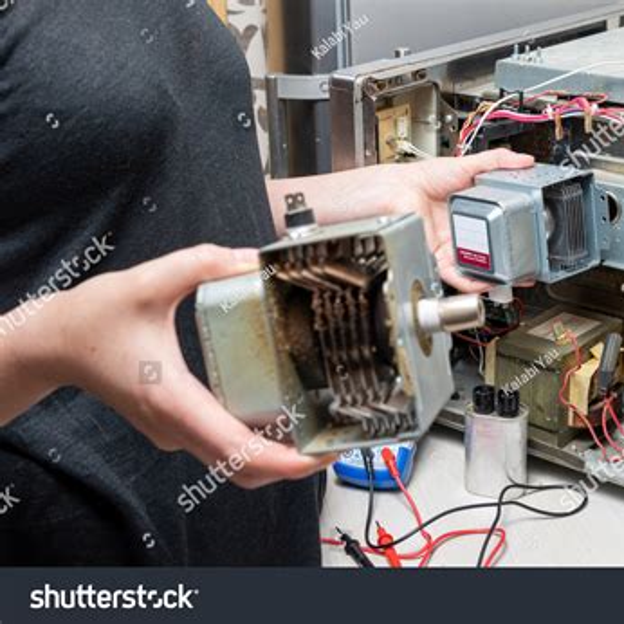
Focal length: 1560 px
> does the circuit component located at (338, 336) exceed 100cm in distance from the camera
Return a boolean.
False
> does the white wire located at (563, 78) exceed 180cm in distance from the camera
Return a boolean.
False
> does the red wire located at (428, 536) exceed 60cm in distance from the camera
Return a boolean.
True
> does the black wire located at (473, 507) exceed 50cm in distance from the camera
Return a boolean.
True
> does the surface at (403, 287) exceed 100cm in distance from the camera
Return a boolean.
False
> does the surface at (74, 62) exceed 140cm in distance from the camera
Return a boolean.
False
